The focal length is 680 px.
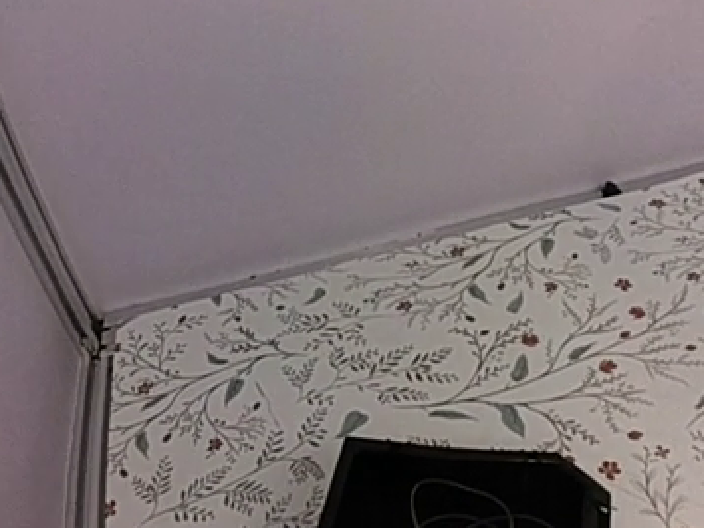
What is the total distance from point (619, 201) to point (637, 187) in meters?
0.047

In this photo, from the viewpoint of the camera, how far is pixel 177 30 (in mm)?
567

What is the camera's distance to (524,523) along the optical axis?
441mm

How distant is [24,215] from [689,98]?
74.1 cm

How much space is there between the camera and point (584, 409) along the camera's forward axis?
0.516 metres

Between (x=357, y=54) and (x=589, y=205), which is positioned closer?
(x=357, y=54)

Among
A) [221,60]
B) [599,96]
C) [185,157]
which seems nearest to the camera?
[221,60]

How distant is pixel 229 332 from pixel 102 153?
0.213m

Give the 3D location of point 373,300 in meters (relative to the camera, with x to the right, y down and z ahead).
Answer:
(0.021, 0.036, 0.659)

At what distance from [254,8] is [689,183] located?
20.64 inches

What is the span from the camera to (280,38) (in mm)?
590

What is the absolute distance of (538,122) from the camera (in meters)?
0.692

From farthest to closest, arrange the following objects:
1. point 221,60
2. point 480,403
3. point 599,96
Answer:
1. point 599,96
2. point 221,60
3. point 480,403

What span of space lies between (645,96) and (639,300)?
254mm

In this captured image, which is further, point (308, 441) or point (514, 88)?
point (514, 88)

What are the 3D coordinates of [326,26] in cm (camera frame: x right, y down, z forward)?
(-2.6, -21.5, 59.1)

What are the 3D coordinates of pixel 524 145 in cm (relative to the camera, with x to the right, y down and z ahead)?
(18.6, -12.7, 70.6)

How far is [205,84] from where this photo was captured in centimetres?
60.2

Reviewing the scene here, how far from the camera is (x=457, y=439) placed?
1.703ft

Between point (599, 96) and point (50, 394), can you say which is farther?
point (599, 96)

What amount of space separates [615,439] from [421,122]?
0.360m

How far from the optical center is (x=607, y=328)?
57.8 cm

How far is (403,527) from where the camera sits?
45.6 cm
